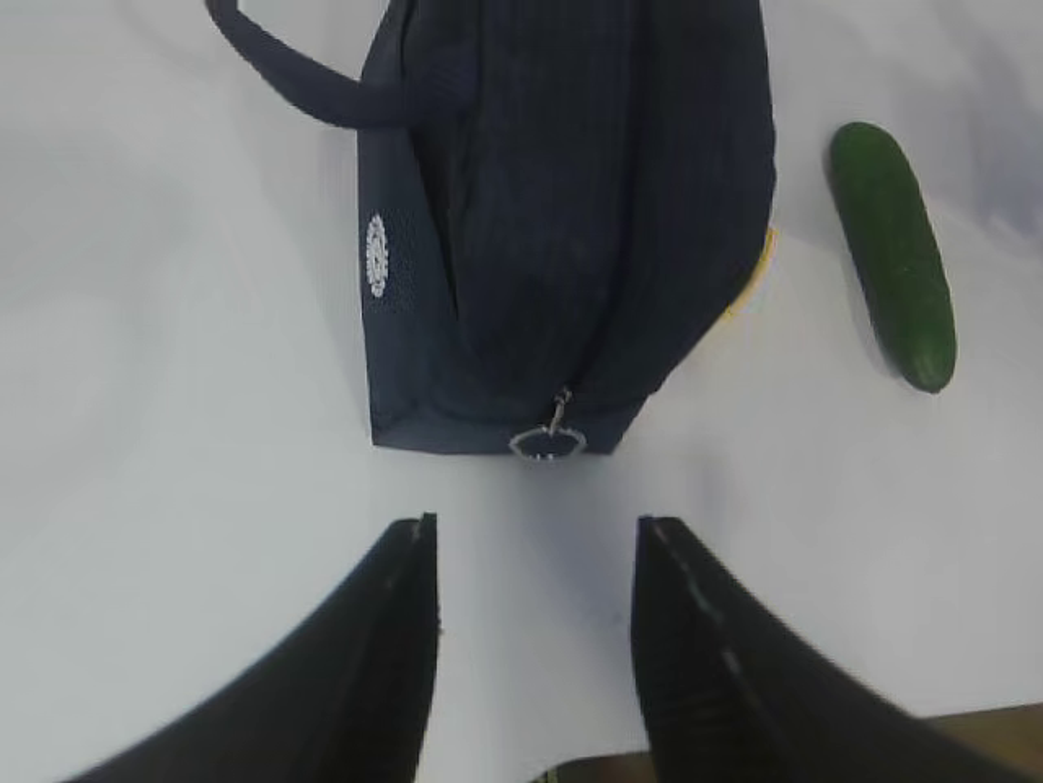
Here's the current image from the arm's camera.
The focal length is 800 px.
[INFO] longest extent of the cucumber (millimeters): 171
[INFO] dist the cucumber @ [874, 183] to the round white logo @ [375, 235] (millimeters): 304
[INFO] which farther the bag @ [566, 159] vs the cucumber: cucumber
